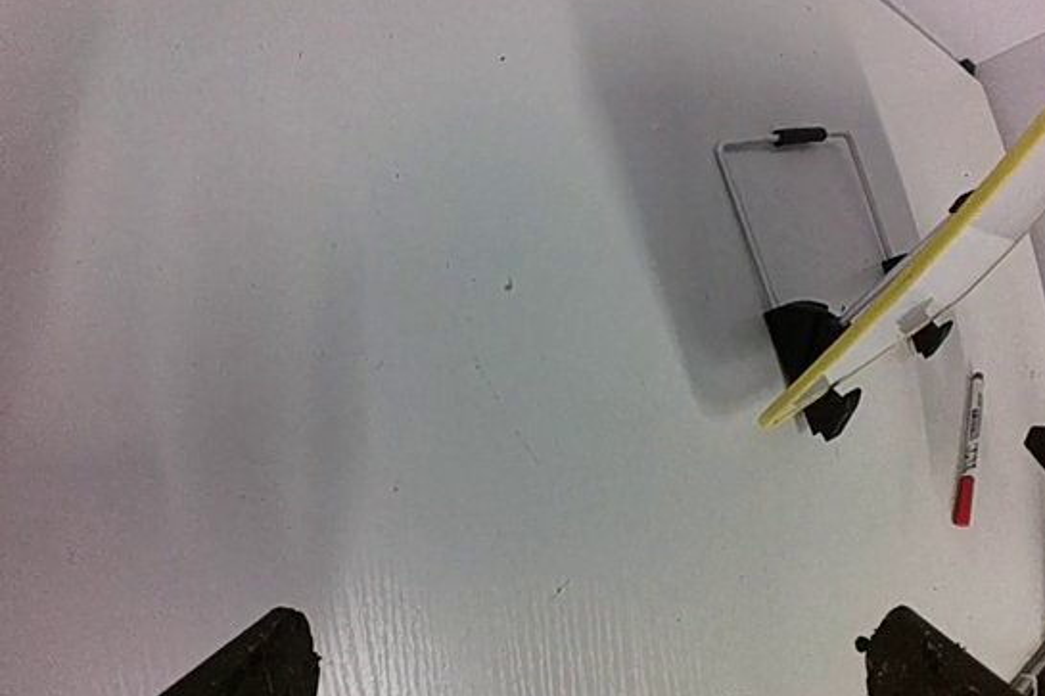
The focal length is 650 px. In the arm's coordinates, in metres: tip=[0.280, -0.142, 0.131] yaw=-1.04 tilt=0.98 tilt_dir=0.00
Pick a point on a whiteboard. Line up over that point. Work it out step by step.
Whiteboard: at (959, 244)
Going straight down, the gripper lands at: (362, 588)
Error right in the picture ≈ 0.160 m
Error up in the picture ≈ 0.116 m
Picture right, in the arm's axes = (cos(yaw), sin(yaw)) = (cos(-1.04), sin(-1.04)) = (0.506, -0.862)
Picture up, in the arm's axes = (-sin(yaw), cos(yaw)) = (0.862, 0.506)
Move = error right · picture right + error up · picture up = 0.160 · (0.506, -0.862) + 0.116 · (0.862, 0.506) = (0.181, -0.079) m
New position = tip + move = (0.280, -0.142) + (0.181, -0.079) = (0.461, -0.221) m
Distance to move = √(0.181² + (-0.079)²) = 0.197 m
Lined up already (within 0.02 m)? 0.197 ≥ 0.02, so no
